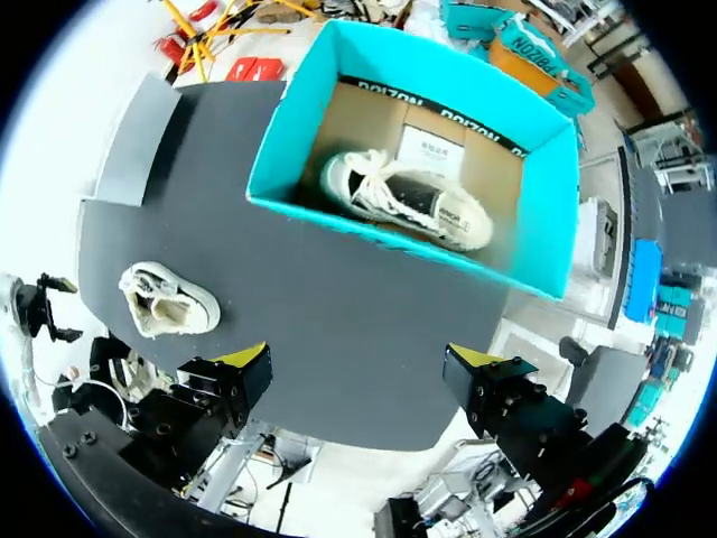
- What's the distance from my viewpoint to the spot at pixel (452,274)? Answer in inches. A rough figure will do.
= 15
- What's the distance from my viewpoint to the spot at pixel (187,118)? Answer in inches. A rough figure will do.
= 13
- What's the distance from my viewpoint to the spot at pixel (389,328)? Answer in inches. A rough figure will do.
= 15
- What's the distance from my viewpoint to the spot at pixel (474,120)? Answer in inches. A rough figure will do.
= 13
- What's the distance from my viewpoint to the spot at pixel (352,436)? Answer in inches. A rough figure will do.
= 16
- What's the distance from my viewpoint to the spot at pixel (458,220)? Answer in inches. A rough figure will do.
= 13
